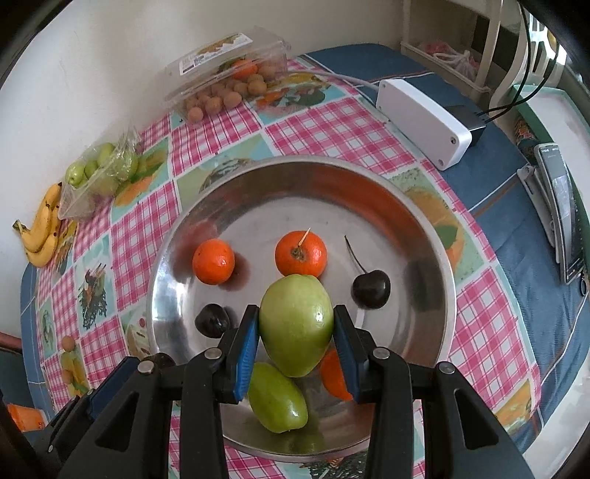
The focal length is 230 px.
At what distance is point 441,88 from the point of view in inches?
8.92

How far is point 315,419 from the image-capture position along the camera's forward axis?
13.6 centimetres

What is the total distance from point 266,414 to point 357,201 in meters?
0.17

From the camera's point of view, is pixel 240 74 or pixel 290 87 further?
pixel 290 87

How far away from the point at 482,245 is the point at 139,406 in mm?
253

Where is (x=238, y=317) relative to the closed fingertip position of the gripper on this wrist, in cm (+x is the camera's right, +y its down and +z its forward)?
(-4.6, 1.7, 4.7)

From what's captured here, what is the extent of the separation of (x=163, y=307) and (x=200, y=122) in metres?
0.26

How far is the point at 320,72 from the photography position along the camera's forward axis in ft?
0.81

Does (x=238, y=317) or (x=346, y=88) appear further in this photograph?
(x=346, y=88)

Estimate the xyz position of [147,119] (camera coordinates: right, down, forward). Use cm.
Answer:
(-27.2, -24.9, 30.0)

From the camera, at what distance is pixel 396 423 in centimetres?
4.3

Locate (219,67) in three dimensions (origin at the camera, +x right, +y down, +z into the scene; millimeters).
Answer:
(-89, -223, 193)

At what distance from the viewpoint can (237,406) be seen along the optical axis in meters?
0.15

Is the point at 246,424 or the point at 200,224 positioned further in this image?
the point at 200,224

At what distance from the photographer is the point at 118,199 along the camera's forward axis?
0.833ft

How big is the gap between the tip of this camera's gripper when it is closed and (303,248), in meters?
0.04

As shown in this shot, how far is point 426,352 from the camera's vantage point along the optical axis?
123 mm

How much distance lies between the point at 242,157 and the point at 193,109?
126 mm

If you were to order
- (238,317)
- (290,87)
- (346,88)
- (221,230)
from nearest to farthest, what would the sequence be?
(238,317) < (221,230) < (346,88) < (290,87)

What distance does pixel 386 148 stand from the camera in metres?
0.20

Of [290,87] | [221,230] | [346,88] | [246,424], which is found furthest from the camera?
[290,87]

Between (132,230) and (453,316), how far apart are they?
0.33 m

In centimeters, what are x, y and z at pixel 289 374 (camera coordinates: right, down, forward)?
(-0.2, 6.4, 10.7)

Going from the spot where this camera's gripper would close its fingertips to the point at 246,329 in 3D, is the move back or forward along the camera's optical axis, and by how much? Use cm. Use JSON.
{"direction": "back", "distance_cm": 3.5}

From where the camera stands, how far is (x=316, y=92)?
0.797ft

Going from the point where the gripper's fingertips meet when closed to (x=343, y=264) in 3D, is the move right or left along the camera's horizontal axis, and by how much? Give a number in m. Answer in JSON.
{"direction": "right", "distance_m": 0.038}

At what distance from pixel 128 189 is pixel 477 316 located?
437mm
